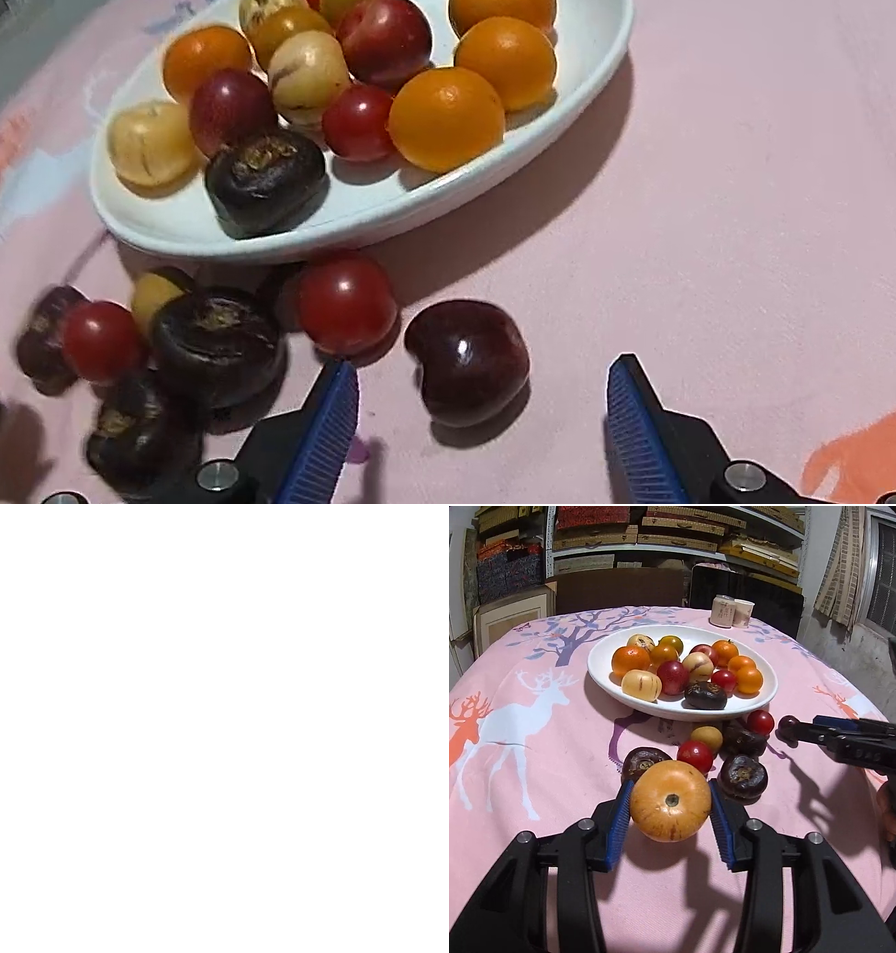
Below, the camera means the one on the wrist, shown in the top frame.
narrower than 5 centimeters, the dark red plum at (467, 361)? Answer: Yes
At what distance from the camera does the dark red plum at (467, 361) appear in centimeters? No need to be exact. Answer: 13 centimeters
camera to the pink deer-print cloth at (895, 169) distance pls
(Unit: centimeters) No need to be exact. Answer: 16 centimeters
